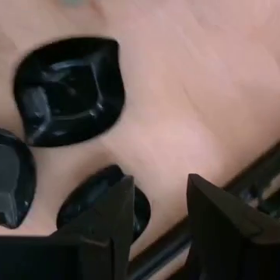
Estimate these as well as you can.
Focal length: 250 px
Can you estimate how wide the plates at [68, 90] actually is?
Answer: 0.082 meters
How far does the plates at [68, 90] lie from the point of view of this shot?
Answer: 0.189 meters
